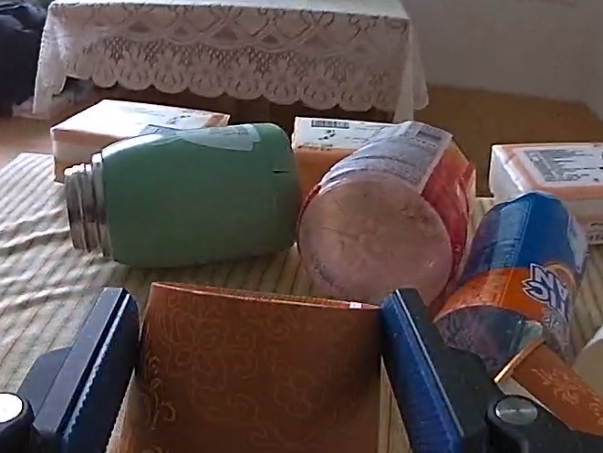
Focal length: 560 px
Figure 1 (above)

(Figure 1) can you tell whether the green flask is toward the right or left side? left
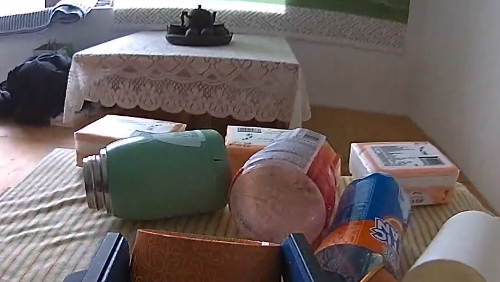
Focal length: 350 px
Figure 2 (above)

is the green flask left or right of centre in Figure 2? left
